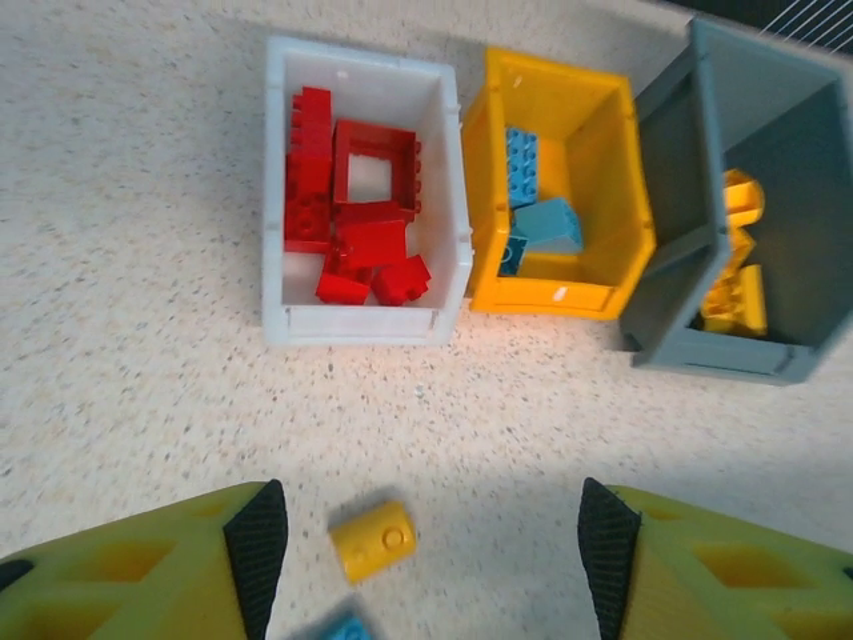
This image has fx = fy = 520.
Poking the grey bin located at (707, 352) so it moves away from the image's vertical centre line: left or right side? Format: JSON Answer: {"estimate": "left"}
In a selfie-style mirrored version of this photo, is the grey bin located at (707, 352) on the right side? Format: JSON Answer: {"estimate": "no"}
